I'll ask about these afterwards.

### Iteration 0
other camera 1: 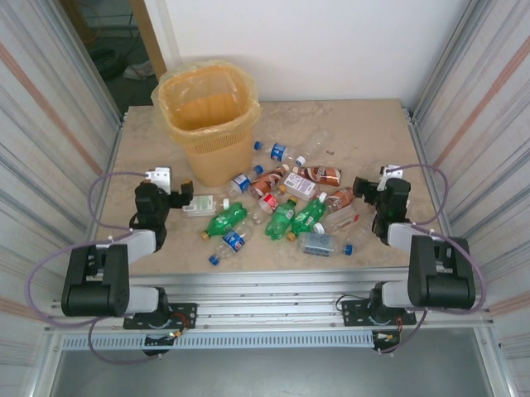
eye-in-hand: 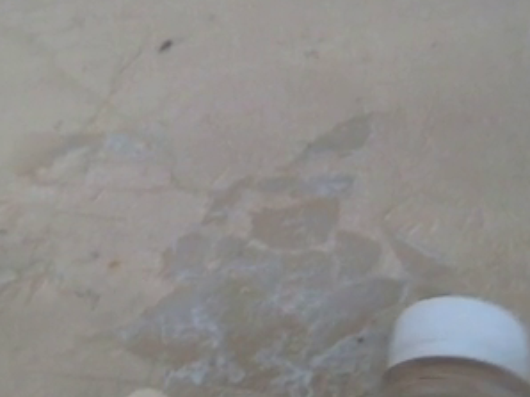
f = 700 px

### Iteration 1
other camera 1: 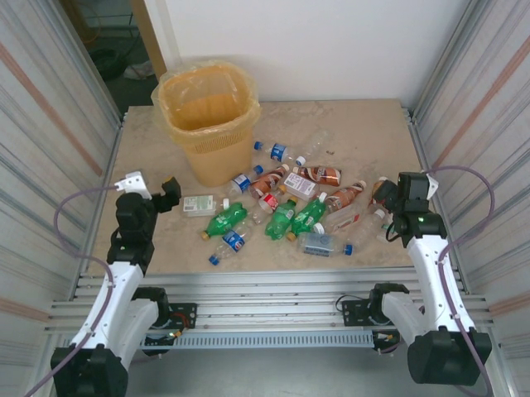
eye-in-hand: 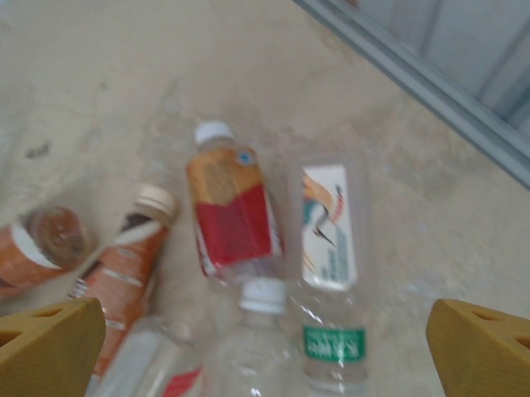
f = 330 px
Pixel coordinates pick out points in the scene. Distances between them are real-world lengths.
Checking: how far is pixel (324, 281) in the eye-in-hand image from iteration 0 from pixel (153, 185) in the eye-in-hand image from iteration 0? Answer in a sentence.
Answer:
Going straight from pixel (324, 281) in the eye-in-hand image from iteration 0 to pixel (153, 185) in the eye-in-hand image from iteration 0 covers 6.9 cm.
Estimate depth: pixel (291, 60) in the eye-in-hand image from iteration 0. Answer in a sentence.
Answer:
Pixel (291, 60) in the eye-in-hand image from iteration 0 has a depth from the camera of 27.6 cm.
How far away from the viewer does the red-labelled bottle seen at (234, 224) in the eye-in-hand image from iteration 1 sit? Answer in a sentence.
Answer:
The camera sees the red-labelled bottle seen at (234, 224) in the eye-in-hand image from iteration 1 at a depth of 22.0 cm.
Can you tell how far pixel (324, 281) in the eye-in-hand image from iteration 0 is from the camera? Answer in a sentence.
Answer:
The distance between the lens and pixel (324, 281) in the eye-in-hand image from iteration 0 is 21.1 cm.
